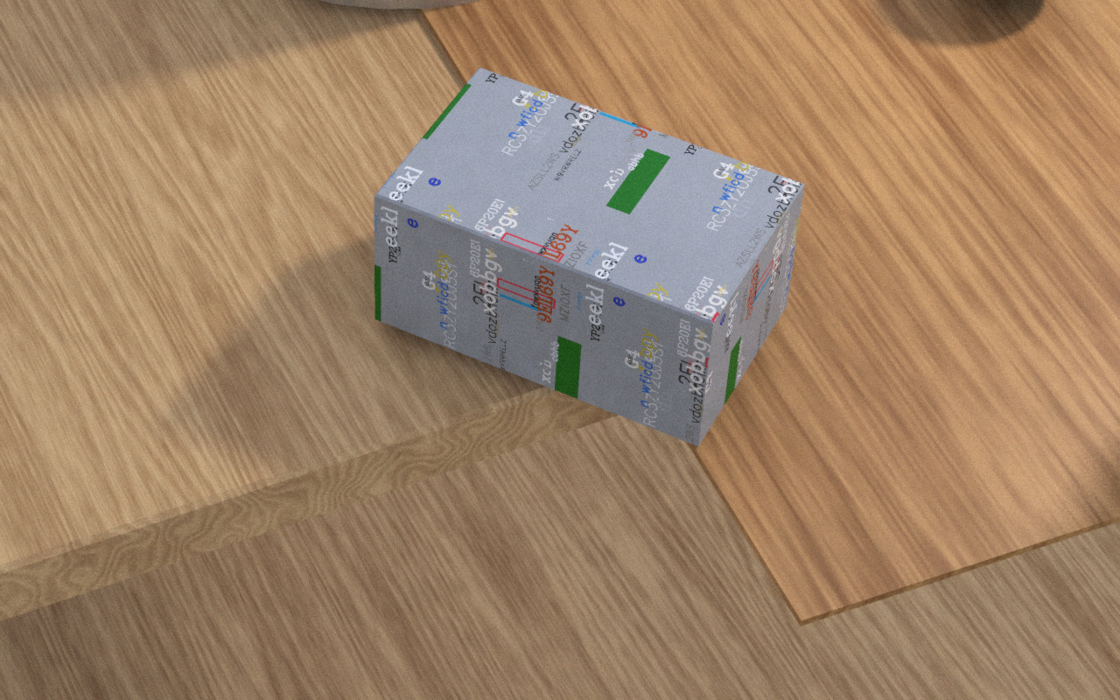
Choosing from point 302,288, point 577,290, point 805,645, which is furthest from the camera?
point 805,645

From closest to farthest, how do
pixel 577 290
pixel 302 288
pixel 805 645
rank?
1. pixel 577 290
2. pixel 302 288
3. pixel 805 645

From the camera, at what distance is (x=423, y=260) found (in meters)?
0.918

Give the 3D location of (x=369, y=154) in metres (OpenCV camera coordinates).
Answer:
(-0.071, -0.073, 1.015)

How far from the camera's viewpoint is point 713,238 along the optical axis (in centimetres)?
90.1

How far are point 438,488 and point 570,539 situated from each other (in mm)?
108

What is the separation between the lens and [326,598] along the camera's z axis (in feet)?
6.448

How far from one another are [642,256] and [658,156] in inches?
1.96

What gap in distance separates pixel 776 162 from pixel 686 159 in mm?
99

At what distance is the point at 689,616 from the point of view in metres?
1.968

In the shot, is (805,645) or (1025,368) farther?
(805,645)

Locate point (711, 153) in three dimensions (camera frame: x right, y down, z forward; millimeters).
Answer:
(52, -67, 930)

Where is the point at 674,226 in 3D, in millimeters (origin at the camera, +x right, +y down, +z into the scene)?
(38, -41, 904)

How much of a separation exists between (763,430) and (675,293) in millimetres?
69

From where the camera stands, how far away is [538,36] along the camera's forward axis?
106.3 cm

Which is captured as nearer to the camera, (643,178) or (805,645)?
(643,178)

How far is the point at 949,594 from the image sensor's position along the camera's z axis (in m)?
1.993

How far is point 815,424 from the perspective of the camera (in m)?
0.927

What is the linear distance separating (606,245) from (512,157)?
0.170 feet

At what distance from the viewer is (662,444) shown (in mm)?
2082

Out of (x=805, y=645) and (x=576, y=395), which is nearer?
(x=576, y=395)

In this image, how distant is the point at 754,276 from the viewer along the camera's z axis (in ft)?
2.964
